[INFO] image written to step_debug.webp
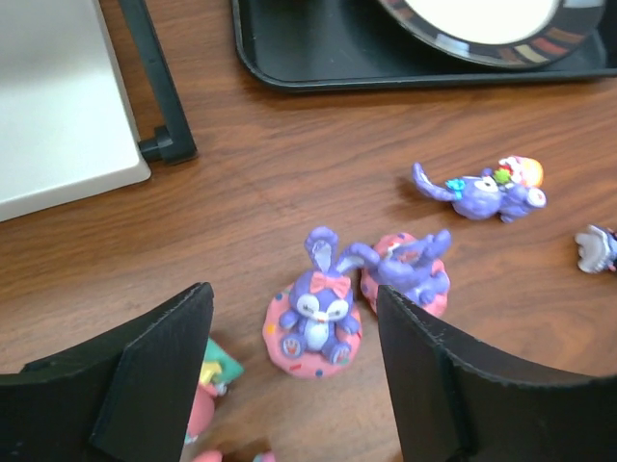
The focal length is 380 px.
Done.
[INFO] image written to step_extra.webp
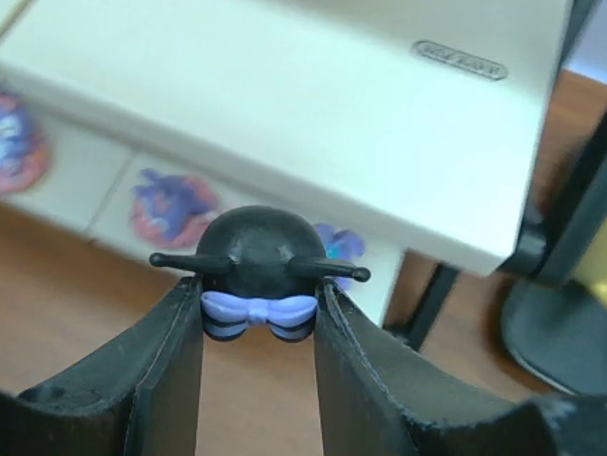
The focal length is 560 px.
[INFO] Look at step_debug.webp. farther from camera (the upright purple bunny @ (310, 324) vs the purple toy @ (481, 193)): the purple toy
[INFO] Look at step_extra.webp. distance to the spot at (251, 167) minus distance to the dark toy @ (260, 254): 3 in
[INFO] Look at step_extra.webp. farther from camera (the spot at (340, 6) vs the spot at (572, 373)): the spot at (572, 373)
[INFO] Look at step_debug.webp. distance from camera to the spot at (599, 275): 11 in
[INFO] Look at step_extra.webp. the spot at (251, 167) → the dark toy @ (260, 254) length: 4 in
